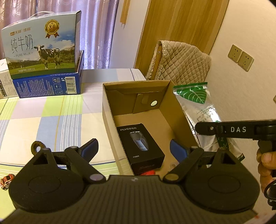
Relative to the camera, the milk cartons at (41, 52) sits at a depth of 11.4 inches.
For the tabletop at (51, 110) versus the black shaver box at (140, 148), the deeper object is the tabletop.
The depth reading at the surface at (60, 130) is 13.0 inches.
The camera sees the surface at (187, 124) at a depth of 13.5 inches.
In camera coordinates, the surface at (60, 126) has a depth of 13.5 inches.
